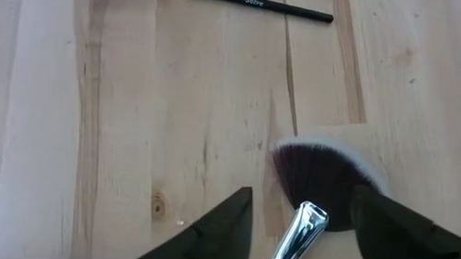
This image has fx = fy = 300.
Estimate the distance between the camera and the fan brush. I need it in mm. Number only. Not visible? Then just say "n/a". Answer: 173
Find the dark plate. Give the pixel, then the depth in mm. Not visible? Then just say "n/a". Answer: n/a
